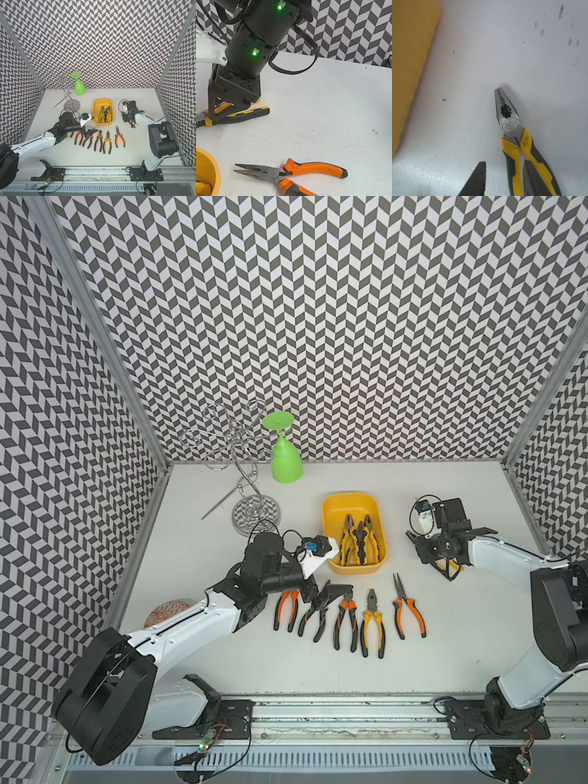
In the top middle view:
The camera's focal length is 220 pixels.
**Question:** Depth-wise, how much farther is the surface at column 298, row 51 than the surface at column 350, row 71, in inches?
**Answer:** 3.9in

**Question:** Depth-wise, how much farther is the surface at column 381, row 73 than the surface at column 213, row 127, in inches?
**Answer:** 9.2in

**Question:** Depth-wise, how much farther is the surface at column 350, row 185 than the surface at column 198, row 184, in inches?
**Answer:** 3.1in

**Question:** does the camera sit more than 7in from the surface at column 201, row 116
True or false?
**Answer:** true

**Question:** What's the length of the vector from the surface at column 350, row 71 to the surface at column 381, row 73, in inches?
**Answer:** 2.8in

